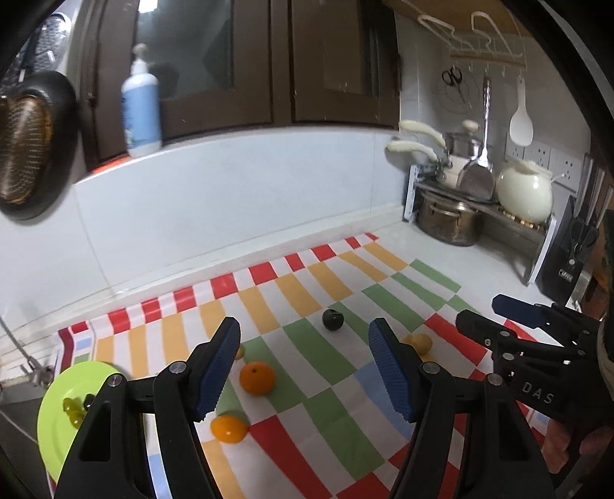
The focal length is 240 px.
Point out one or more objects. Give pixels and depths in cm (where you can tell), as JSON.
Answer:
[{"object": "larger round orange", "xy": [257, 378], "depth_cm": 22.3}, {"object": "small orange citrus fruit", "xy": [228, 429], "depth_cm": 17.4}, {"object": "small yellow round fruit", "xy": [419, 342], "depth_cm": 26.3}, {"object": "lime-green round plate", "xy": [58, 418]}, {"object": "counter", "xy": [453, 261], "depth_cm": 45.4}]

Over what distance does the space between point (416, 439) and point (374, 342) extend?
0.061 metres

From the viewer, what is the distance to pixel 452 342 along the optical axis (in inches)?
10.84

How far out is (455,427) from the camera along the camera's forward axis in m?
0.170

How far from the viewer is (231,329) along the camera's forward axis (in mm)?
104

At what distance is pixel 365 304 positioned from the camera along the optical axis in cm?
35.7

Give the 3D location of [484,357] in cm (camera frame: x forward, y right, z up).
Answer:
(24.1, 25.5, -13.6)

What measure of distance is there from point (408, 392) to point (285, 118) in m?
0.483

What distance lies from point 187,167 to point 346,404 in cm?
38.0

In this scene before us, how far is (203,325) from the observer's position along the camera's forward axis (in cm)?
32.5

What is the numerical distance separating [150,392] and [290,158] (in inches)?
15.83

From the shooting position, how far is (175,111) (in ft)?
0.980

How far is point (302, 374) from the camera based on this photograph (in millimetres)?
258

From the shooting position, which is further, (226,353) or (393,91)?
(393,91)

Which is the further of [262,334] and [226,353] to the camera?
[262,334]

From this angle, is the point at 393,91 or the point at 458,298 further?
the point at 393,91

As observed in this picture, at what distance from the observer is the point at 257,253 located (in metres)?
0.426

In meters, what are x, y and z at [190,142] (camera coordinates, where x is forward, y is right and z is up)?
(0.306, -0.178, 0.185)
